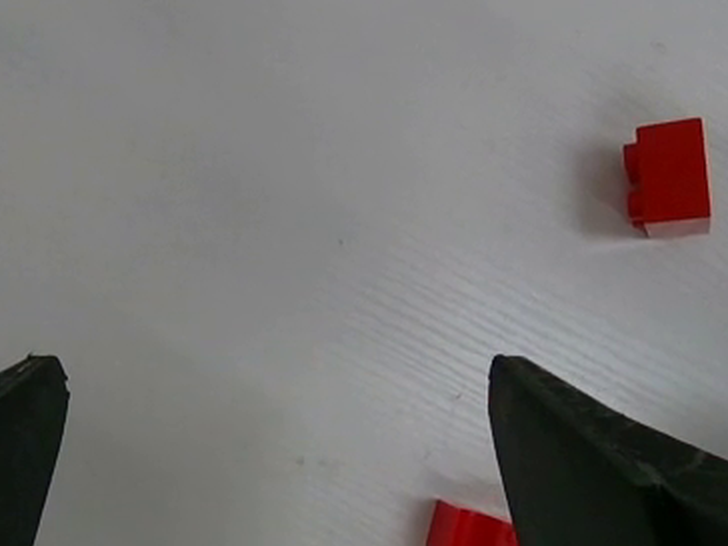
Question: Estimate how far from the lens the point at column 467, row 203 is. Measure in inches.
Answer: about 10 inches

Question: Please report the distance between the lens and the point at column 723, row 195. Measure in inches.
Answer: about 11 inches

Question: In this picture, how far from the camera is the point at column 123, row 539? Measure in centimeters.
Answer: about 23 centimeters

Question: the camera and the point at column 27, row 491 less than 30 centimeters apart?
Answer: yes

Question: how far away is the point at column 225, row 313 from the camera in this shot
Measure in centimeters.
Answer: about 24 centimeters

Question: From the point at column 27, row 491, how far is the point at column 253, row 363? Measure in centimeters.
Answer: about 12 centimeters

